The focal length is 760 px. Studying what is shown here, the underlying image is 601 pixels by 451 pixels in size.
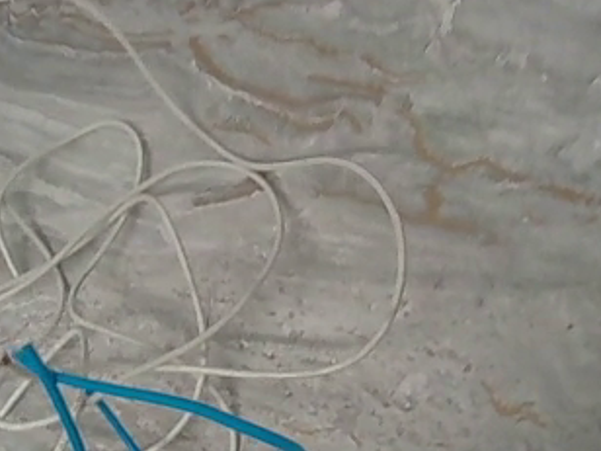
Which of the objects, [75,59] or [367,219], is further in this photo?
[75,59]

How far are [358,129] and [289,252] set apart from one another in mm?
36

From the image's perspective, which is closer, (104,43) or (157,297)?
(157,297)

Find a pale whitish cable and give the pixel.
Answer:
(188, 276)

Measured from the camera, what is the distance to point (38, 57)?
0.24m

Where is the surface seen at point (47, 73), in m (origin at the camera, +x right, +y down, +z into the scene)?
(-0.077, -0.046, 0.236)

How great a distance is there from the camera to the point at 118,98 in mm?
225

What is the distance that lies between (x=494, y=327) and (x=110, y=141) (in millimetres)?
120

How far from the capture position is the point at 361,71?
0.20 metres

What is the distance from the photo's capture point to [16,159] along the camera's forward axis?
9.05 inches

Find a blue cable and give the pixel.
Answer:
(176, 403)

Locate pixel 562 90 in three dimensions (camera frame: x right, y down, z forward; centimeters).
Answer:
(6.2, -3.2, 18.4)

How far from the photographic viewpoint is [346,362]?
0.18 meters

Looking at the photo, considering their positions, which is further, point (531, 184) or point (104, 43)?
point (104, 43)

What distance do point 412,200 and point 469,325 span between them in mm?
34

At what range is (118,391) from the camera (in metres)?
0.20

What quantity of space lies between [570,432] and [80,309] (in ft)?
0.42

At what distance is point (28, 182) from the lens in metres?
0.23

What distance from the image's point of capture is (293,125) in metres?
0.20
